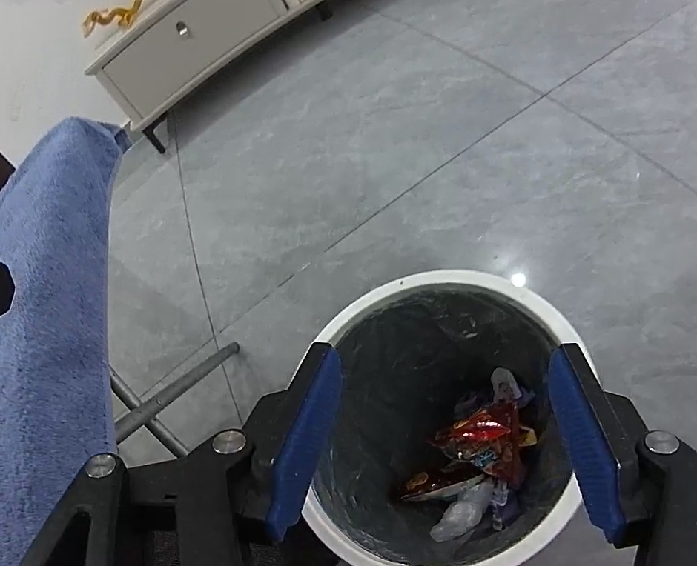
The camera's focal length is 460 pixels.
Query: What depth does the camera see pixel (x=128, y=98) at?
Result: I'd estimate 49.9 in.
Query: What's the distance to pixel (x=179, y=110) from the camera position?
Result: Maybe 62.2 in.
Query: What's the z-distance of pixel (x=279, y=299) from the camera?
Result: 32.4 in.
